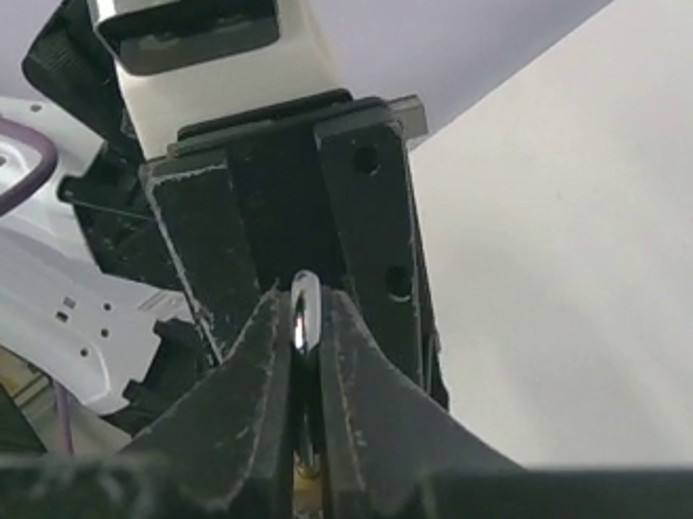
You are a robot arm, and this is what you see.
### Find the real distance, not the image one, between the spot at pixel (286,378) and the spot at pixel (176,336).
18.2 in.

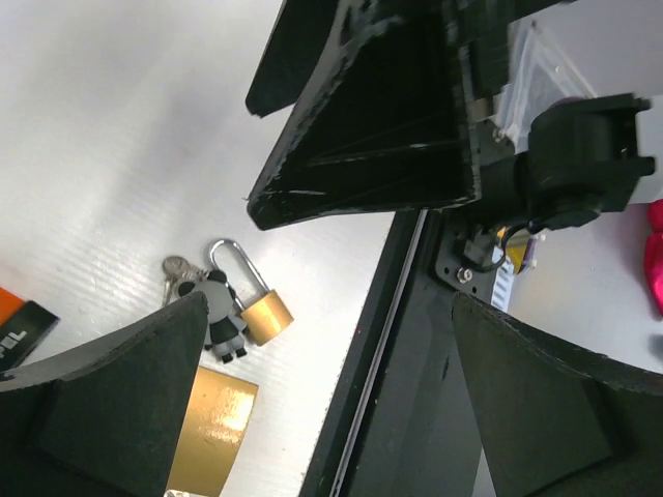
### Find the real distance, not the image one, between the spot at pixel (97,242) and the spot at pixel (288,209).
5.7 in.

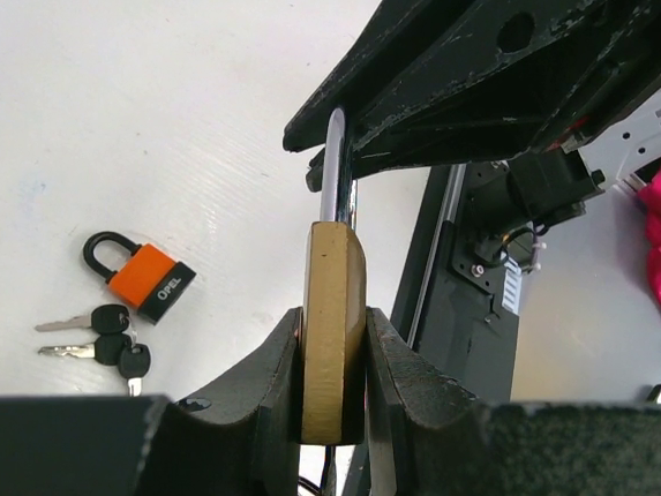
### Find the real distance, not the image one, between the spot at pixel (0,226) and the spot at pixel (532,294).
21.3 in.

